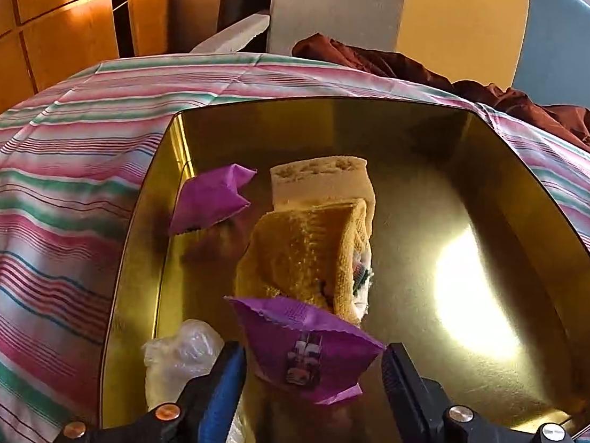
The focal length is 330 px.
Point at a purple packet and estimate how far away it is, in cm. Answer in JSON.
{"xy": [304, 348], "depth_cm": 11.2}
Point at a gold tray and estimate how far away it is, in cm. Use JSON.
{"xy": [496, 300], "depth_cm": 19.9}
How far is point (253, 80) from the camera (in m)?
0.39
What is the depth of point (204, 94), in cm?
35.5
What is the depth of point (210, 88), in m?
0.37
